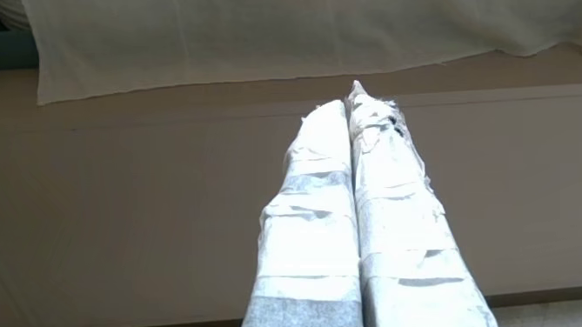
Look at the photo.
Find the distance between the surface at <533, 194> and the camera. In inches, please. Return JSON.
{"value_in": 25.4}
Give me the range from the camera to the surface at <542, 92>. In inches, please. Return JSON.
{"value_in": 21.5}
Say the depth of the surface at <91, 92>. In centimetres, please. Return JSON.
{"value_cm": 54.8}
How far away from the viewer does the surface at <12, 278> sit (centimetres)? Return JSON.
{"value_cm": 68.1}
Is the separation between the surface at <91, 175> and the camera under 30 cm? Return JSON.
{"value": false}
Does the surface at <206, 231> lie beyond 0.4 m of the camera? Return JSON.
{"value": true}
